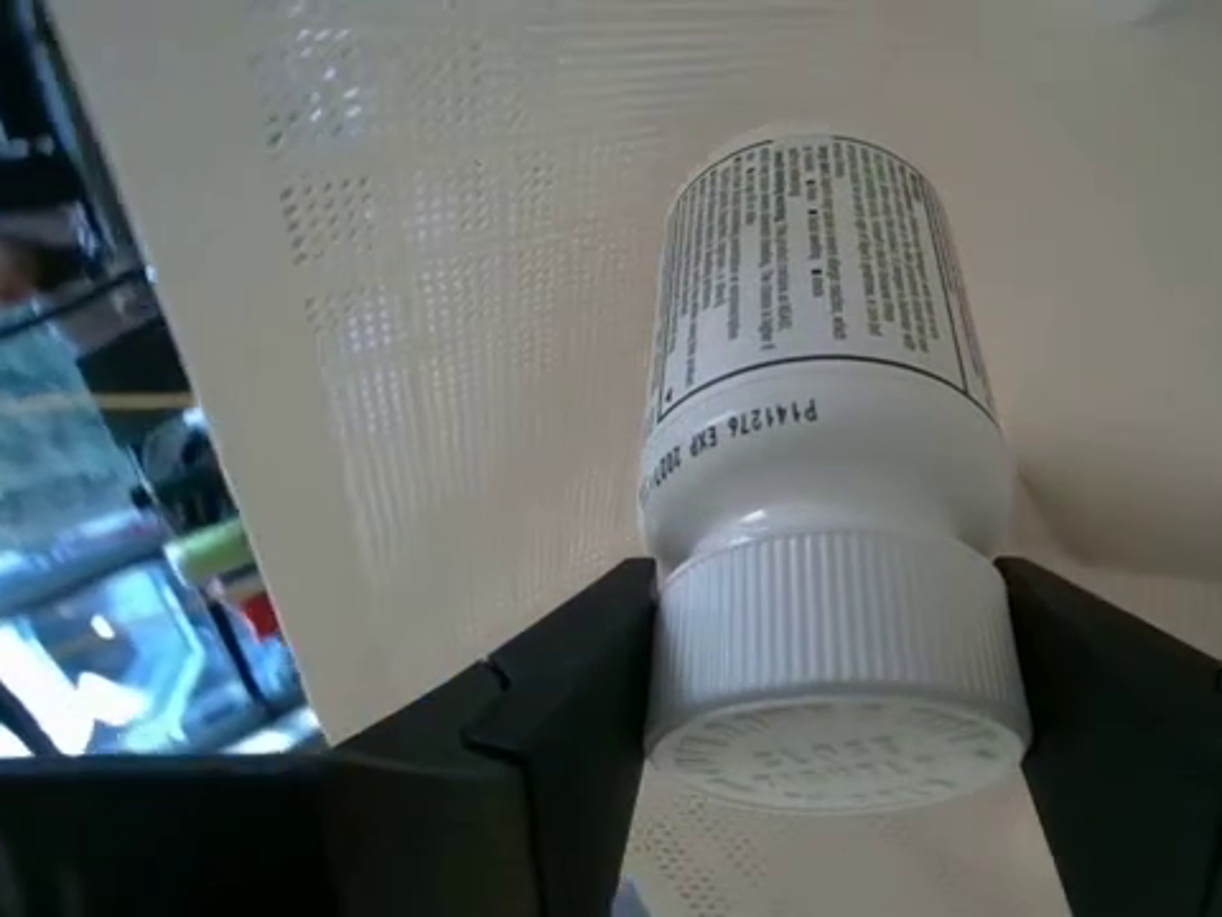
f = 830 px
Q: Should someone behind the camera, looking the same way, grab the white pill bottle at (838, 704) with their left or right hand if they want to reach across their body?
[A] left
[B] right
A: A
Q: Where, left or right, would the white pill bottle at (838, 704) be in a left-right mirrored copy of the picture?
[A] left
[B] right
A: A
